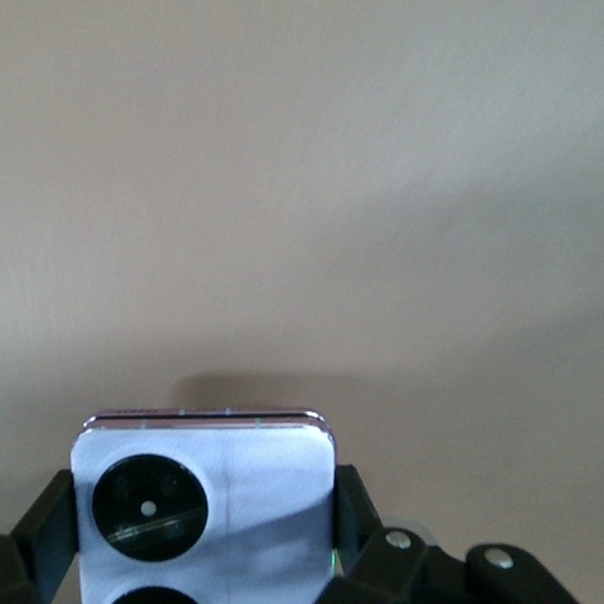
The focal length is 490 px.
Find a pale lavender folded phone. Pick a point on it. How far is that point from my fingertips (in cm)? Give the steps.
Where the fingertips would meet: pixel (207, 481), depth ≈ 16.4 cm
Pale lavender folded phone: pixel (201, 502), depth ≈ 13.2 cm
Forward = object depth - fingertip depth = 13.2 - 16.4 = -3.2 cm
Right of the fingertips ≈ 0.1 cm
Down from the fingertips ≈ -0.6 cm
Distance = sqrt(forward^2 + right^2 + down^2) = sqrt((-3.2)^2 + 0.1^2 + (-0.6)^2) = 3.3 cm
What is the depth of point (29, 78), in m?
0.185
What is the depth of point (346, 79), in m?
0.181
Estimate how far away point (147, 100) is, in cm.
18.4
